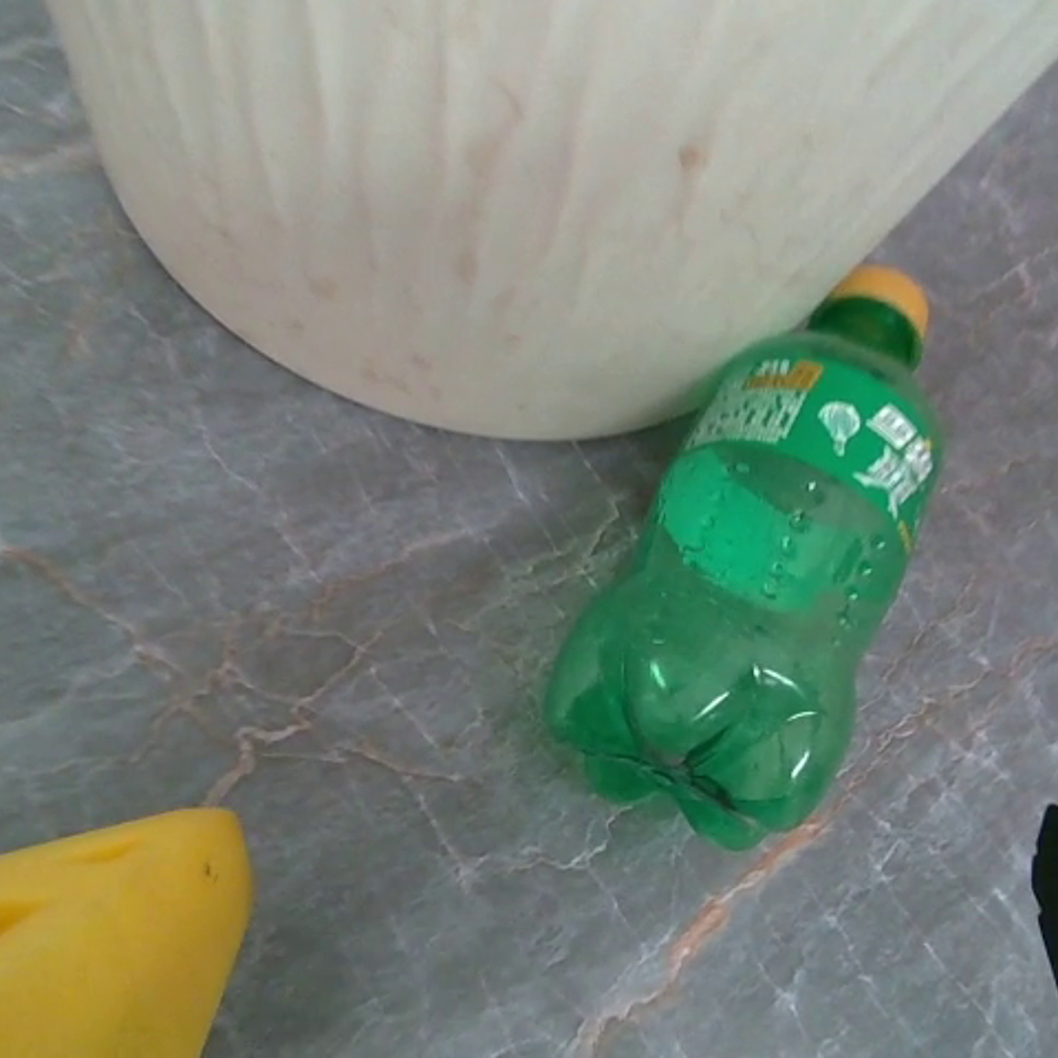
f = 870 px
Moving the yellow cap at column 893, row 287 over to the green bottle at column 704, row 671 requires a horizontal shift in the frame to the left.
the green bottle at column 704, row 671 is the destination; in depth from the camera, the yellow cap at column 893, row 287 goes closer
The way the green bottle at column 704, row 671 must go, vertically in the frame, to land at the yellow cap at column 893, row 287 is up.
